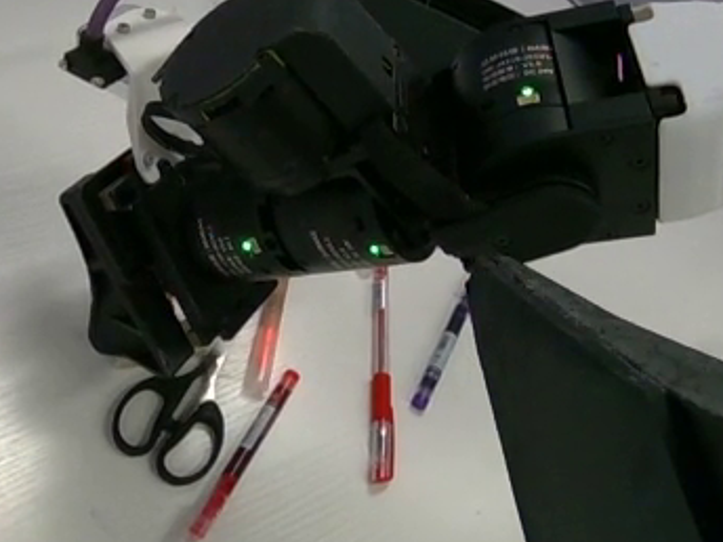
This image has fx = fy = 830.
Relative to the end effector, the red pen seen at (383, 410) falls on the right.
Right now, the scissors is 31.1 cm from the gripper tips.
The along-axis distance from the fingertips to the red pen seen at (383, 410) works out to 11.3 cm.
